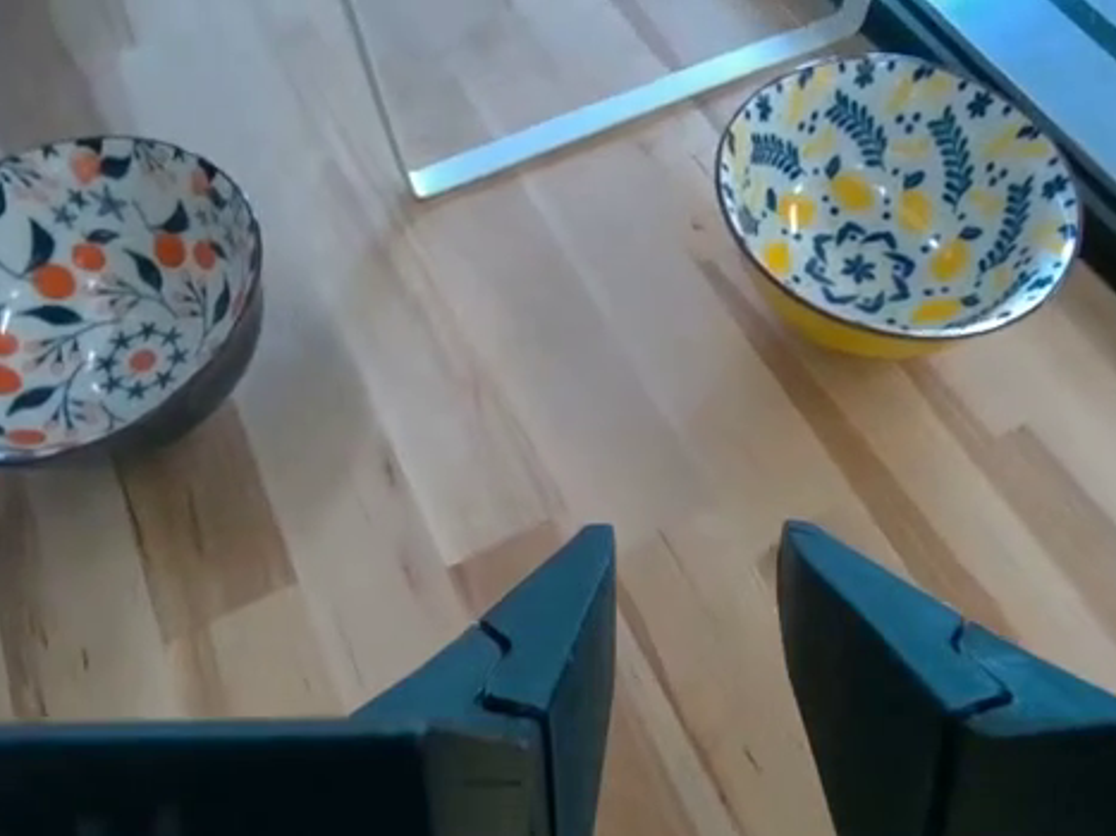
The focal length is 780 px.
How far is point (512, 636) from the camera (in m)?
0.071
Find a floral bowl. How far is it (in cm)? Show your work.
Position in the image: (56, 292)
Endpoints: (57, 142), (57, 455)
Size in pixels = 455 - 142 = 313 px
True size ~ 10.5 cm
Distance = focal length * true size / size in pixels = 780 * 10.5 / 313 = 26.2 cm
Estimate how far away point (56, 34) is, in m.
0.359
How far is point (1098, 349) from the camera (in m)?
0.293
